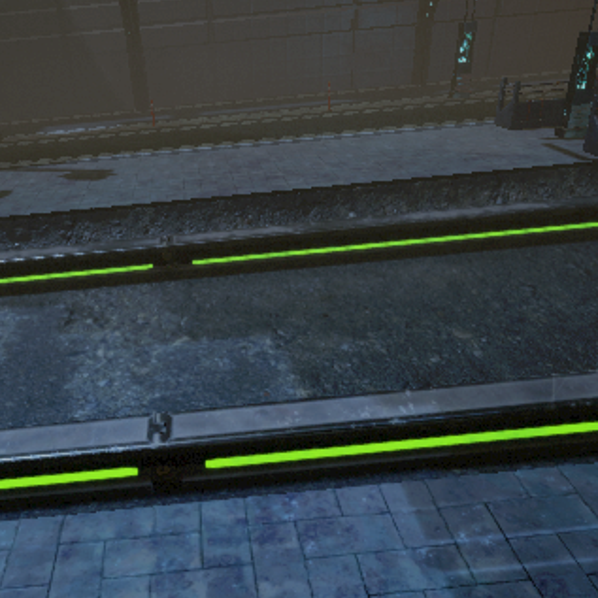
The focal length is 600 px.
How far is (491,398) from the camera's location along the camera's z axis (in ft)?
24.5

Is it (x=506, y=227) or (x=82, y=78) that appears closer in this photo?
(x=506, y=227)

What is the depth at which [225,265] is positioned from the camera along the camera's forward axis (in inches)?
509

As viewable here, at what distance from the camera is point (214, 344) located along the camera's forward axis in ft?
33.5

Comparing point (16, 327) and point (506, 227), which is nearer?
point (16, 327)

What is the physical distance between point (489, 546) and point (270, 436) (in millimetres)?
2682

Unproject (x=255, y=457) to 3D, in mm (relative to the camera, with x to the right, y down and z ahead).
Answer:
(-553, 1955, 7169)

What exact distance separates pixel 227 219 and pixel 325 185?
2432 mm

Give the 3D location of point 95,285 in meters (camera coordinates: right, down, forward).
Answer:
(-4.39, -0.25, 12.55)

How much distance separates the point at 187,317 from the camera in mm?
11141

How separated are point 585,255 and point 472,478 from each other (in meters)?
9.12

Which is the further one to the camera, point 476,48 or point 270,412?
point 476,48

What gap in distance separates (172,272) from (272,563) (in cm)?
895

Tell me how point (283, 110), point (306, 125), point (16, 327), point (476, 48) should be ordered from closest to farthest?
point (16, 327), point (306, 125), point (283, 110), point (476, 48)

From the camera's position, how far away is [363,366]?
31.3ft

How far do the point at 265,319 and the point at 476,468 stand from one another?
16.1 feet

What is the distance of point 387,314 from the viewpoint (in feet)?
36.7

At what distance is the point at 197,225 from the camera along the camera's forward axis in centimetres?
1422

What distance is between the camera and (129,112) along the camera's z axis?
87.2ft

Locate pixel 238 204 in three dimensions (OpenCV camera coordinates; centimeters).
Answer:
(-151, -212, 1446)

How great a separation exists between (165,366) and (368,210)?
718cm

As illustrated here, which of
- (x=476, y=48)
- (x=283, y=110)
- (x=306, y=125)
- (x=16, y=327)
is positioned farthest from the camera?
(x=476, y=48)

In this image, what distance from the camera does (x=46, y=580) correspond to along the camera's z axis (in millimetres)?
4447
